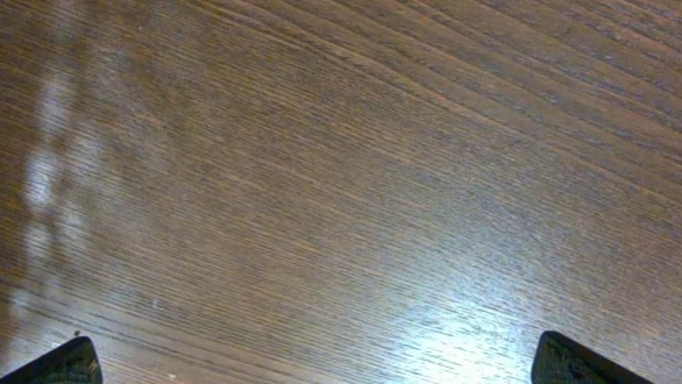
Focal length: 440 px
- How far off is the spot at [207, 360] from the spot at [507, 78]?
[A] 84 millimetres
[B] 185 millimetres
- [B]
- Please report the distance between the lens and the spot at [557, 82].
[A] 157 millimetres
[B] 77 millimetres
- [A]
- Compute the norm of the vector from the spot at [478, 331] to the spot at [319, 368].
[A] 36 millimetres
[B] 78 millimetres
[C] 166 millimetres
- [B]
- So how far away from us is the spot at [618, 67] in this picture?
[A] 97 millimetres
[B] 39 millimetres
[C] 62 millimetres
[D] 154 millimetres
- [D]
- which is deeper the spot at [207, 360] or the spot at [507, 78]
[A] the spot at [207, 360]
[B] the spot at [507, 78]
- [A]
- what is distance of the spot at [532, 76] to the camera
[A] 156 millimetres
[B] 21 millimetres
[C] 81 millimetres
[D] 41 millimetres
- [A]
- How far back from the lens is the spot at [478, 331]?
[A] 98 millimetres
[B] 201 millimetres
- [B]
